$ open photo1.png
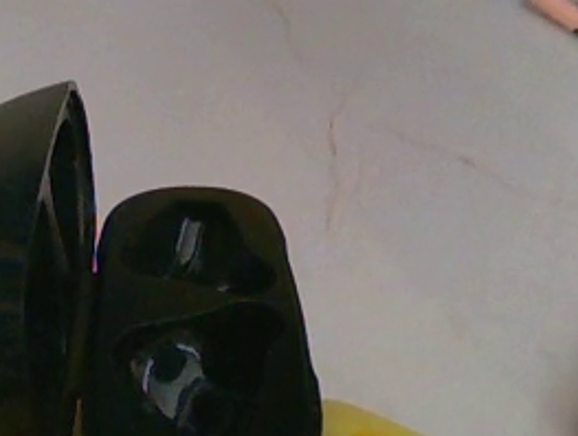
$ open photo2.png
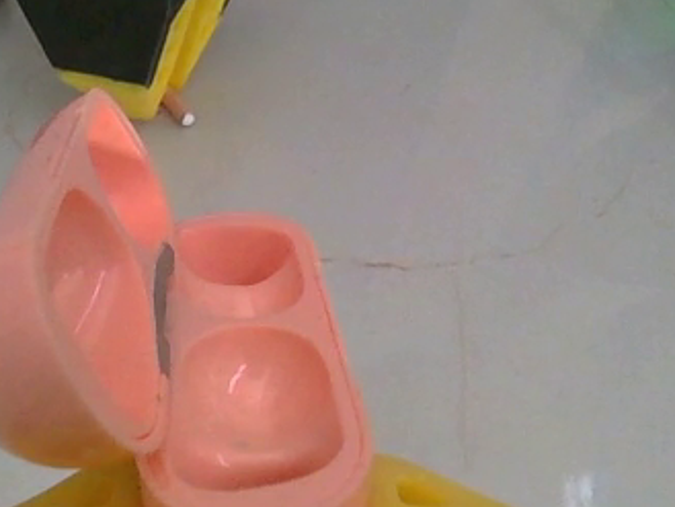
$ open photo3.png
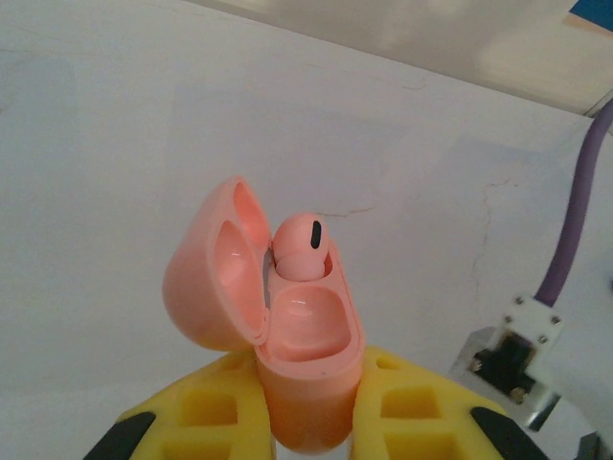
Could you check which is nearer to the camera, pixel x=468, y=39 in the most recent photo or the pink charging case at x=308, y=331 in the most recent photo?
the pink charging case at x=308, y=331 in the most recent photo
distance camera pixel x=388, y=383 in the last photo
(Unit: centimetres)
7.1 centimeters
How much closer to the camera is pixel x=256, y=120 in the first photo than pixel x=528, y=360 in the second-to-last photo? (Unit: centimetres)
4.7 centimeters
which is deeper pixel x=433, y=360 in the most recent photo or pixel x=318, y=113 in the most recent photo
pixel x=318, y=113 in the most recent photo
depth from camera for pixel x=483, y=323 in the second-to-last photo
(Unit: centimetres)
26.6 centimeters
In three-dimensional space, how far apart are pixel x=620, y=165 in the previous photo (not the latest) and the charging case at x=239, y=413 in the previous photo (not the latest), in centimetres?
27.1 centimeters
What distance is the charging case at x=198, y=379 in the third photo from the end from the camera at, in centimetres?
7.9 centimeters
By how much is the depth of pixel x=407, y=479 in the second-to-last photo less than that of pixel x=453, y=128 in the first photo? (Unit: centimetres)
14.6 centimeters
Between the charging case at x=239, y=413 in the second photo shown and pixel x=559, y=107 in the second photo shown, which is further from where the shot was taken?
pixel x=559, y=107 in the second photo shown
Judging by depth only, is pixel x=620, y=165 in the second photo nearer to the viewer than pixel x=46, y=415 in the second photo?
no
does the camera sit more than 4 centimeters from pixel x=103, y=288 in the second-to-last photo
yes
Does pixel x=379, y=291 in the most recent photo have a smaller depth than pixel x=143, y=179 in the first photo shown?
no
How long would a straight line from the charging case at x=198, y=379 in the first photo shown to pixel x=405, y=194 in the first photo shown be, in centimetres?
13.7 centimeters
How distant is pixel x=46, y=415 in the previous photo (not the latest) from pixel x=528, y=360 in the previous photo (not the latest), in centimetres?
21.6 centimeters
